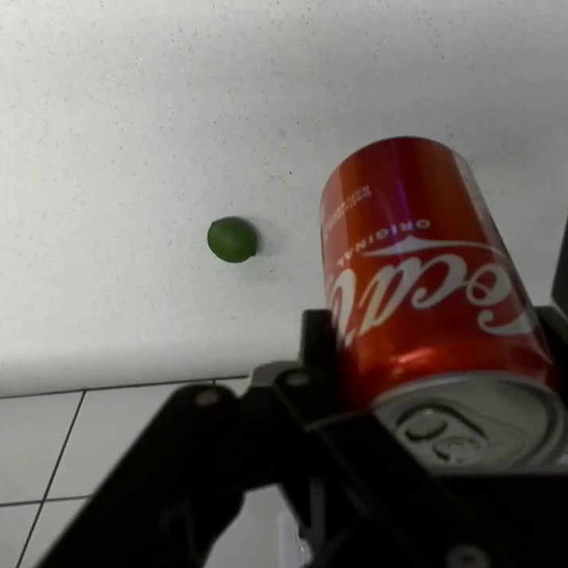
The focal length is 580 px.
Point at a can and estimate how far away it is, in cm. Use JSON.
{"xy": [446, 361], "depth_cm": 12.2}
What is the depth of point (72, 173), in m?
0.717
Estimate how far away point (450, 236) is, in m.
0.149
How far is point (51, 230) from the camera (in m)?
0.758
